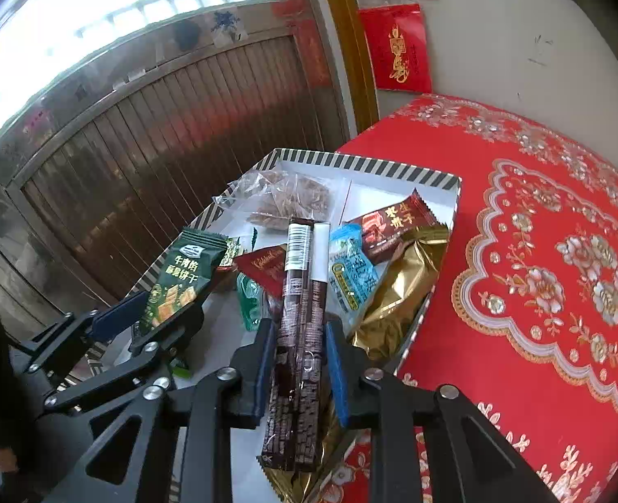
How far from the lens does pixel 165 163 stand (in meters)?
0.36

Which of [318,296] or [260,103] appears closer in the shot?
[318,296]

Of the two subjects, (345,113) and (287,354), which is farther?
(345,113)

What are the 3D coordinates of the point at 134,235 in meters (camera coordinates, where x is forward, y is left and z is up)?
(0.358, 0.300, 0.031)

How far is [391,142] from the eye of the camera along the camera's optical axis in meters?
0.34

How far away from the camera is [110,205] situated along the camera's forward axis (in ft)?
1.00

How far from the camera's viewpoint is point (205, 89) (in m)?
0.35

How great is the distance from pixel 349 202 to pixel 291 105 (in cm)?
38.9

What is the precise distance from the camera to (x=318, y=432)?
0.09m

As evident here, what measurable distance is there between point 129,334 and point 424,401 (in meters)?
0.26

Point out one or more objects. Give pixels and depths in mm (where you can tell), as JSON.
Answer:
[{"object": "blue-white packet", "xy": [349, 270], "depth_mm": 169}, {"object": "red patterned tablecloth", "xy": [527, 270]}, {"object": "long dark brown snack stick", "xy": [302, 311], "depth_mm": 122}, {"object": "green cracker packet", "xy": [184, 279], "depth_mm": 149}, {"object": "gold packet", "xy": [400, 295], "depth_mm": 128}, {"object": "red-brown packet", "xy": [396, 221], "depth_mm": 188}]

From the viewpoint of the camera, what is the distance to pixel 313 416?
9.2 centimetres

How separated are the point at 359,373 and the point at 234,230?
220 mm

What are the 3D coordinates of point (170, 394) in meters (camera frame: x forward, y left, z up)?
(0.065, 0.046, -0.048)

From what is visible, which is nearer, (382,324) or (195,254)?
(382,324)

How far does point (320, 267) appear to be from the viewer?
138 millimetres

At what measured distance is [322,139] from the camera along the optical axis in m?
0.62

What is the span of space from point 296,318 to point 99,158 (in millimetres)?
383
